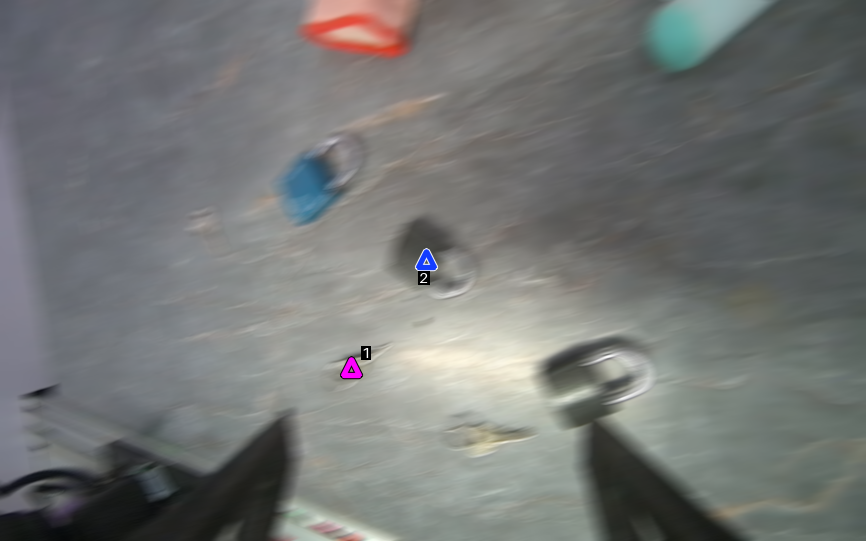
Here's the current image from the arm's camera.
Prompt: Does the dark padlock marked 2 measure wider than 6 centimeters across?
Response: No

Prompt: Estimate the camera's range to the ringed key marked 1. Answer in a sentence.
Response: Along the camera's viewing axis, the ringed key marked 1 is 22.8 centimeters out.

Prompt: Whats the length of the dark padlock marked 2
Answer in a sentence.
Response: End to end, the dark padlock marked 2 spans about 5.0 centimeters.

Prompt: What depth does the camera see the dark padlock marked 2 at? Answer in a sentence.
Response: The distance between the lens and the dark padlock marked 2 is 18.7 centimeters.

